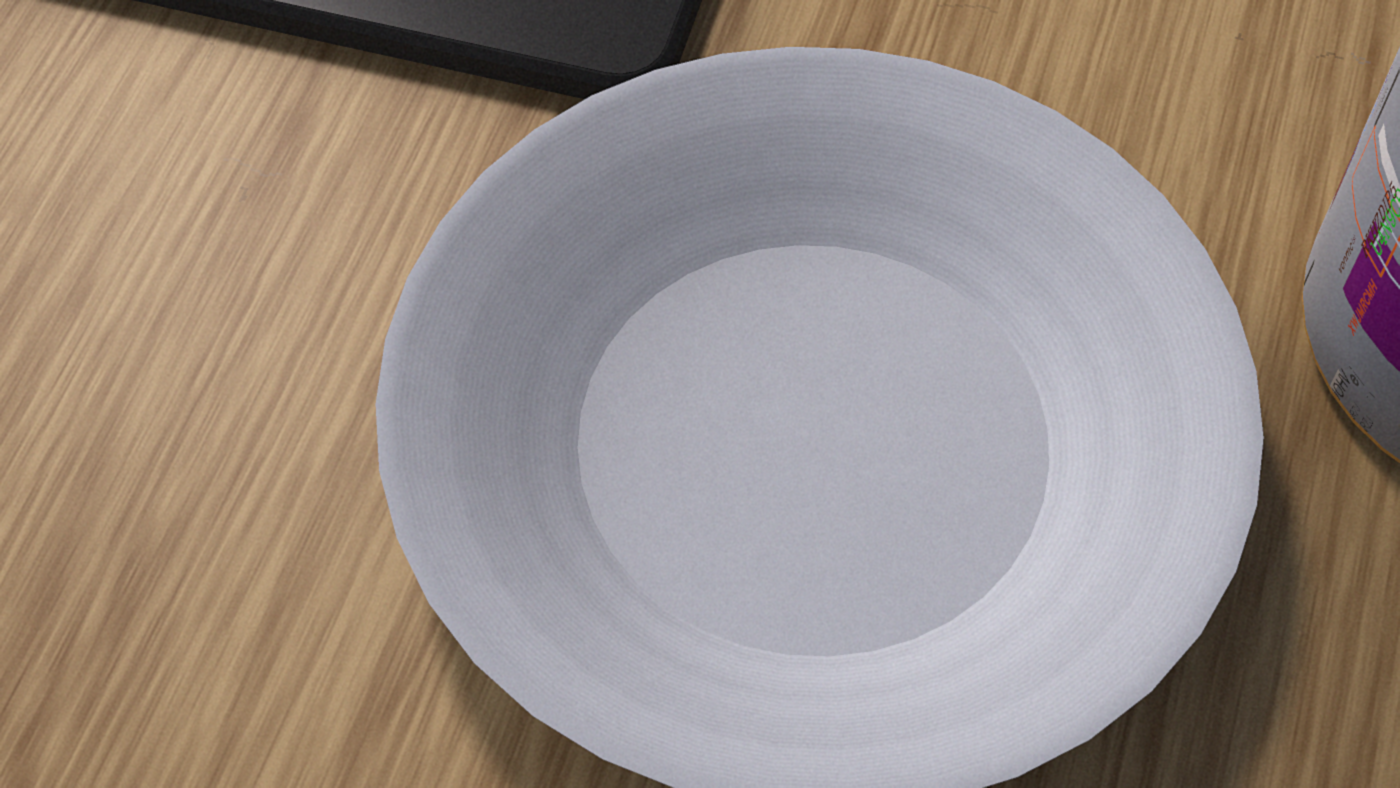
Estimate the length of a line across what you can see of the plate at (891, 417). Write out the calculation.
Actual size ≈ 13.9 cm
Opposite edges: (376, 417), (1260, 417)
Apparent size = 1260 − 376 = 884 px
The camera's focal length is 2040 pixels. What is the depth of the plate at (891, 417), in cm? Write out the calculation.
Depth = focal length × actual size ÷ apparent size = 2040 × 13.9 ÷ 884 = 32.1 cm
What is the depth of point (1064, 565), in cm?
32.2
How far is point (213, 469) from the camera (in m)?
0.341
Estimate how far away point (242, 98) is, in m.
0.382
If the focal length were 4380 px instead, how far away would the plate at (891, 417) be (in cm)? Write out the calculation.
Depth = focal length × actual size ÷ apparent size = 4380 × 13.9 ÷ 884 = 68.9 cm
